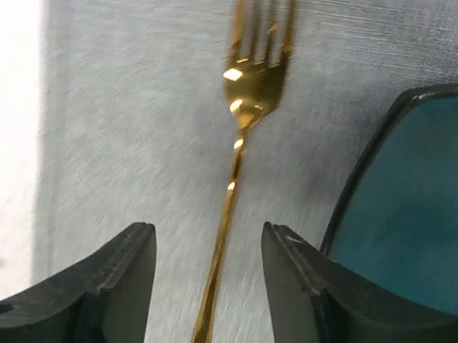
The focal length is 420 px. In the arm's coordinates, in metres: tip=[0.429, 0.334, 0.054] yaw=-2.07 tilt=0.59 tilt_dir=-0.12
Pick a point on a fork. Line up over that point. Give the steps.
Fork: at (243, 131)
Where the gripper would land: (222, 189)
Offset right in the picture ≈ 0.008 m
Offset up in the picture ≈ 0.026 m
Picture right, in the arm's axes = (cos(yaw), sin(yaw)) = (cos(-2.07), sin(-2.07)) = (-0.479, -0.878)
Picture up, in the arm's axes = (-sin(yaw), cos(yaw)) = (0.878, -0.479)
Move = offset right × picture right + offset up × picture up = 0.008 × (-0.479, -0.878) + 0.026 × (0.878, -0.479) = (0.019, -0.019) m
Goal = tip + move = (0.429, 0.334) + (0.019, -0.019) = (0.448, 0.315) m
Length of the move = √(0.019² + (-0.019)²) = 0.027 m
Lined up already (within 0.02 m)? 0.027 ≥ 0.02, so no
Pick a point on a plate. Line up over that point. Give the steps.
Plate: at (446, 207)
Where the gripper would land: (222, 189)
Offset right in the picture ≈ 0.086 m
Offset up in the picture ≈ 0.005 m, ignoring height (the point only appears below the landing spot because of the viewpoint)
Picture right, in the arm's axes = (cos(yaw), sin(yaw)) = (cos(-2.07), sin(-2.07)) = (-0.479, -0.878)
Picture up, in the arm's axes = (-sin(yaw), cos(yaw)) = (0.878, -0.479)
Move = offset right × picture right + offset up × picture up = 0.086 × (-0.479, -0.878) + 0.005 × (0.878, -0.479) = (-0.037, -0.078) m
Goal = tip + move = (0.429, 0.334) + (-0.037, -0.078) = (0.392, 0.256) m
Length of the move = √((-0.037)² + (-0.078)²) = 0.086 m
Lined up already (within 0.02 m)? 0.086 ≥ 0.02, so no
